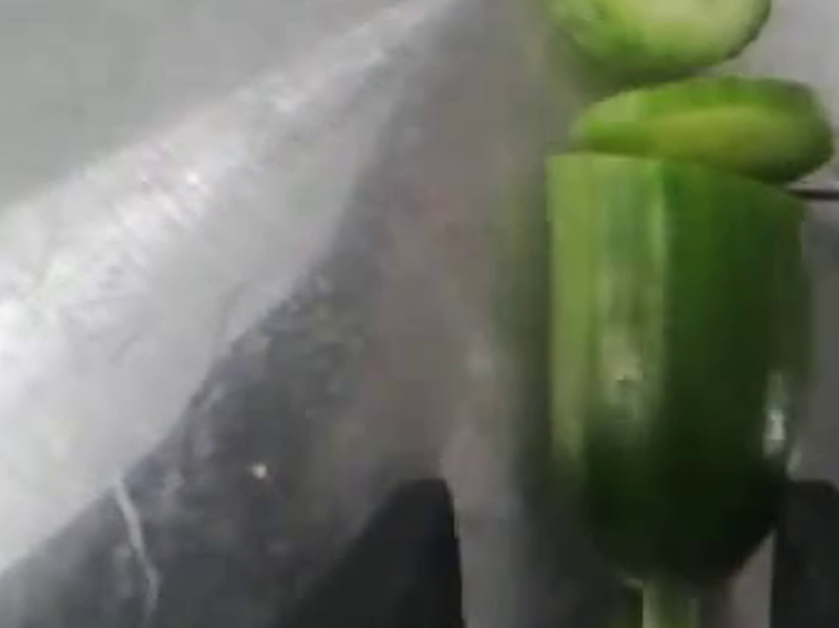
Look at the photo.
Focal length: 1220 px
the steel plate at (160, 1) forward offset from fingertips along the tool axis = 1.0 inches
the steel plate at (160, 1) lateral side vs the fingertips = left
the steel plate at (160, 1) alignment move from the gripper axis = left 1.8 inches, up 2.0 inches
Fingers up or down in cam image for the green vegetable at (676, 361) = up
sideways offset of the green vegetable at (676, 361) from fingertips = right 0.2 inches
